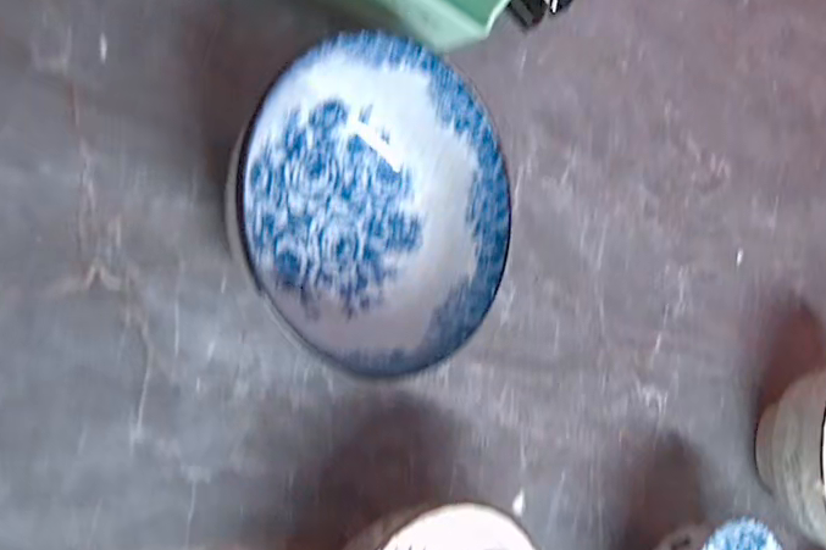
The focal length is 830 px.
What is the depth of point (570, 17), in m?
0.457
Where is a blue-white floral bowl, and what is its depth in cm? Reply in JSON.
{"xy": [366, 190], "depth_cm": 34.0}
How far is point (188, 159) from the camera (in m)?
0.302
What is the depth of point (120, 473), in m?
0.275
